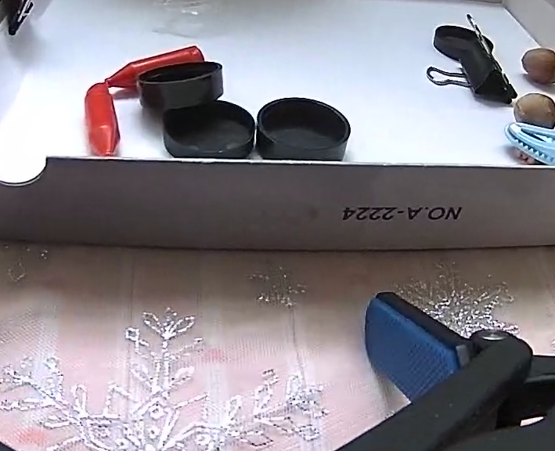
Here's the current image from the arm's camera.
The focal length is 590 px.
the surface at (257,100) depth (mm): 240
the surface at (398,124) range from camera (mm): 239
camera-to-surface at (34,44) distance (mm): 256
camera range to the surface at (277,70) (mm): 261
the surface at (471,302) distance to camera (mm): 172
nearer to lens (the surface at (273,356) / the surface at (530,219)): surface at (273,356)
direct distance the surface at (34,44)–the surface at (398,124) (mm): 175
